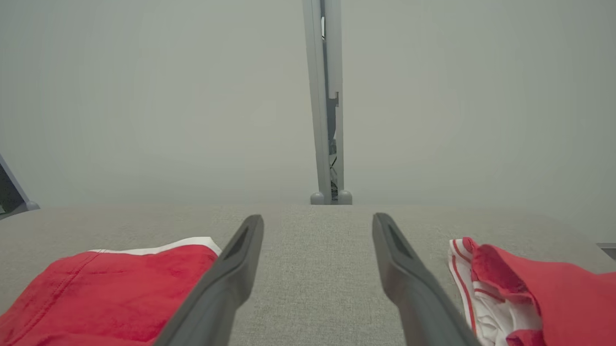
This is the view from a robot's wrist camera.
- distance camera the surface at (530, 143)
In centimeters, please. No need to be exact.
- Around 63 cm.
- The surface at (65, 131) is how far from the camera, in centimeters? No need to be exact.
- Around 79 cm.
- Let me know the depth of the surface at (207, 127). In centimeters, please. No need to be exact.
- Around 73 cm.
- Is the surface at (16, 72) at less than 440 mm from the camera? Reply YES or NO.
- NO.
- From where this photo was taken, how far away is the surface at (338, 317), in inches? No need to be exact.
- Around 10 in.
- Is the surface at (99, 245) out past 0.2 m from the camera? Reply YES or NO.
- YES.
